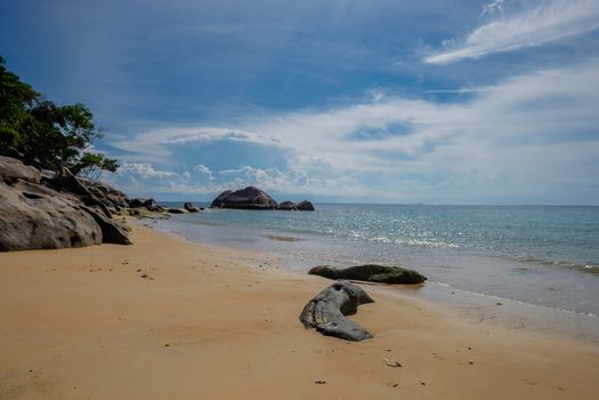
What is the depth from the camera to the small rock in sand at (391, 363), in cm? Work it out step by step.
Opposite edges: (384, 361), (402, 365)
True size parallel to the image plane ~ 23.6 cm
Size in pixels = sqrt((402 - 384)**2 + (365 - 361)**2) = 18 px
Focal length ~ 370 px
Distance from the camera = focal length * true size / size in pixels = 370 * 23.6 / 18 = 485.1 cm
